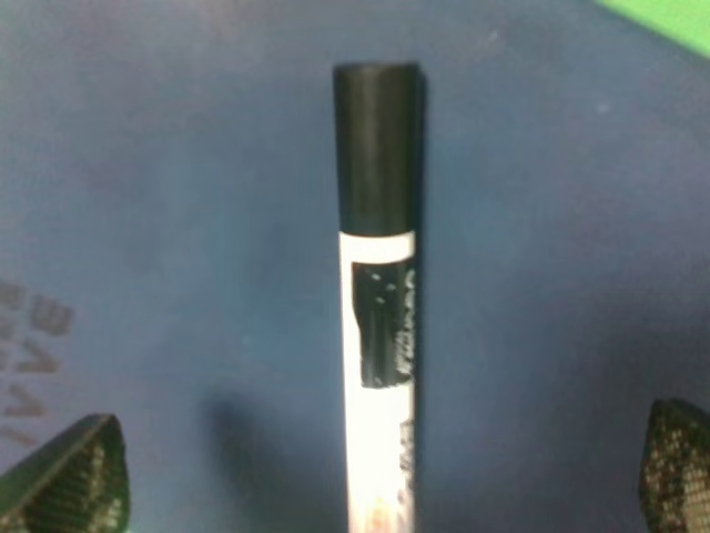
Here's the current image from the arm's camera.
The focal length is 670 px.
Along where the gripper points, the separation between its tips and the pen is 22 millimeters.
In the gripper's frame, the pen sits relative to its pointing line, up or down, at 20 millimeters up.
